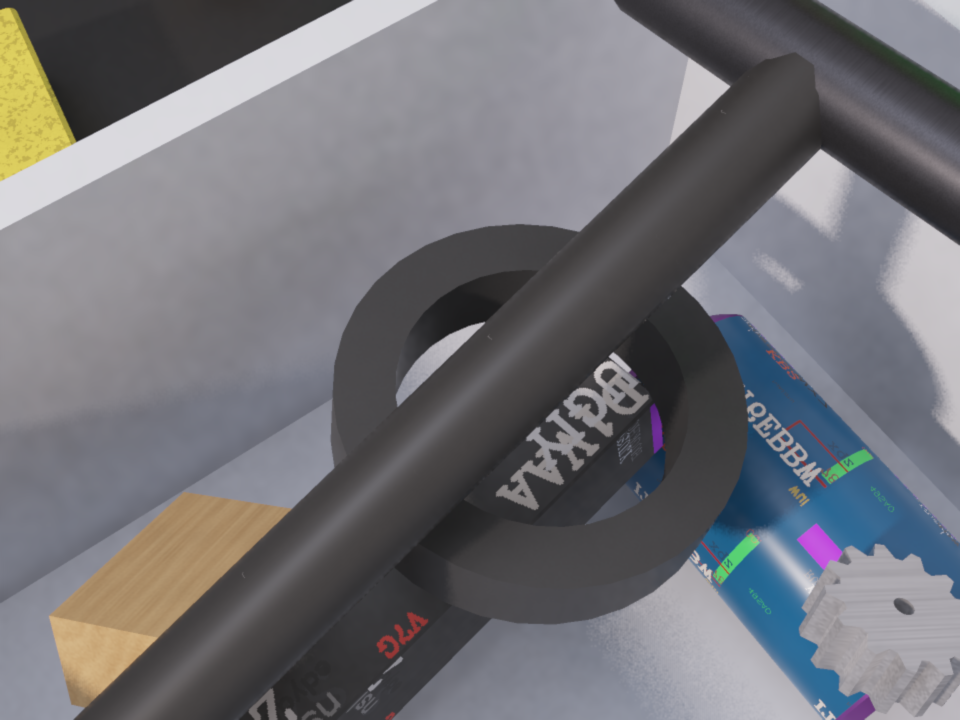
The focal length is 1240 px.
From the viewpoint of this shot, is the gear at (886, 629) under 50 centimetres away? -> yes
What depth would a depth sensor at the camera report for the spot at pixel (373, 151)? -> 34.9 centimetres
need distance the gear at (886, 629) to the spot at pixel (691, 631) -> 10.4 centimetres
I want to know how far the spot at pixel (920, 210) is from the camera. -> 26.9 centimetres
